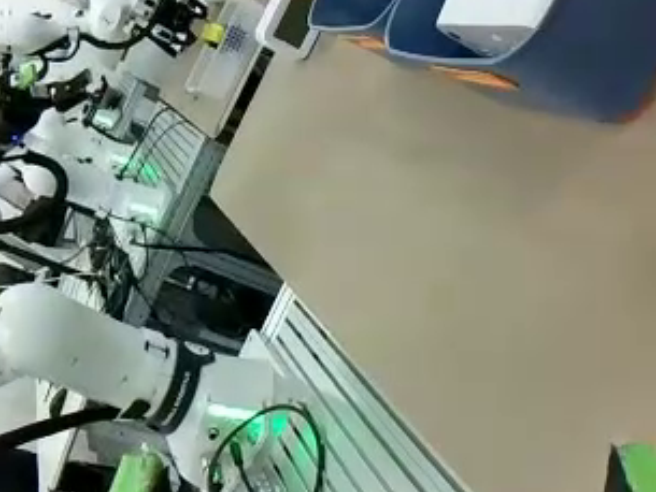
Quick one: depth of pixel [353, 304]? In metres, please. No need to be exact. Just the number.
0.65
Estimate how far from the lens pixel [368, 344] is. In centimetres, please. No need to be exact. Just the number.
61
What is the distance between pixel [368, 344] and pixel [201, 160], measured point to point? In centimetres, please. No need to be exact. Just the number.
159
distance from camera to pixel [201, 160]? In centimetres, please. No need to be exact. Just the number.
212
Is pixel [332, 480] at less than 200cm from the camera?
Yes
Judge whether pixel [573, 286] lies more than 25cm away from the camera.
Yes
